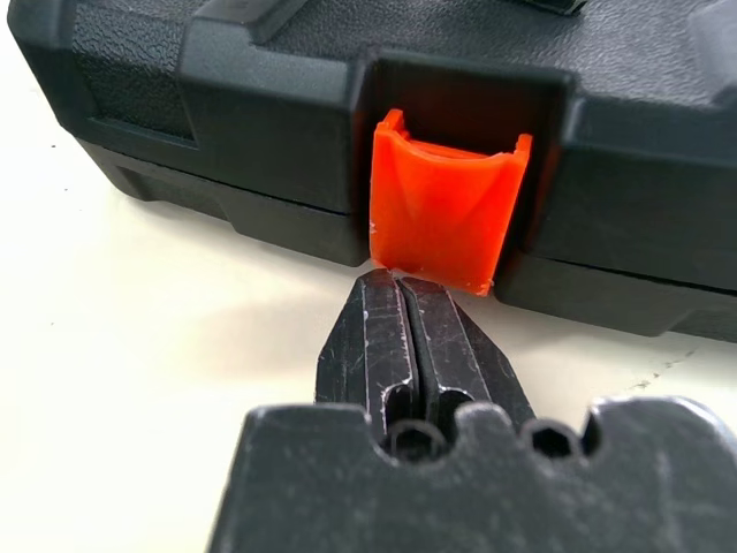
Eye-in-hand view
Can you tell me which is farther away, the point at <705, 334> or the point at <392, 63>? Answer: the point at <705, 334>
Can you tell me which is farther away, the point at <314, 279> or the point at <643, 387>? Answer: the point at <314, 279>
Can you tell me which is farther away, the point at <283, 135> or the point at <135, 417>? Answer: the point at <135, 417>
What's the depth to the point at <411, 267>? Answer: 93 mm
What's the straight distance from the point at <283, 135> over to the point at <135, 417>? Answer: 76 mm
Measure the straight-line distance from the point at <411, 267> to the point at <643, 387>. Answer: 58 mm
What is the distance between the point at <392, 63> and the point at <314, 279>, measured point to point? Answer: 60 mm
